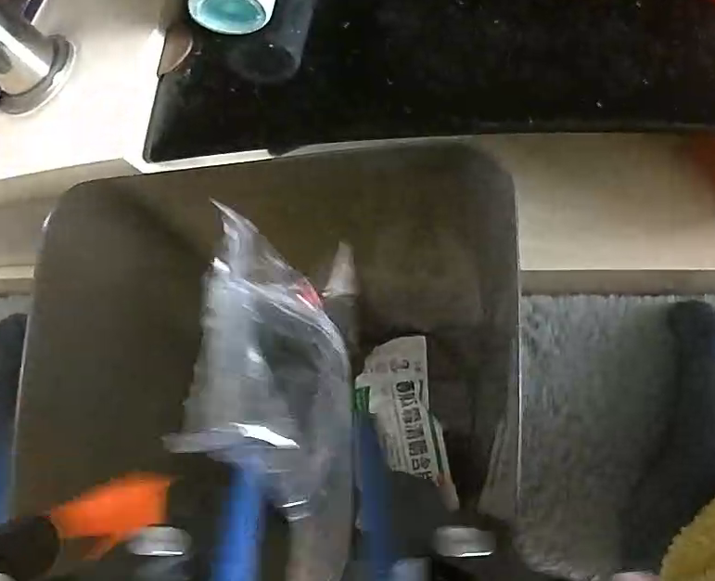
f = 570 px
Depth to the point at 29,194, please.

268 mm

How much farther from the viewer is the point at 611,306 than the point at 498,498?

224 mm

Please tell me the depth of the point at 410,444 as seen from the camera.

365 mm

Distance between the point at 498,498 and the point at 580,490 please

236 mm

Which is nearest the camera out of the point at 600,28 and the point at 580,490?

the point at 600,28

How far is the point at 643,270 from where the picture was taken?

337 mm

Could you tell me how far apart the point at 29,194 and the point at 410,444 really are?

278 mm

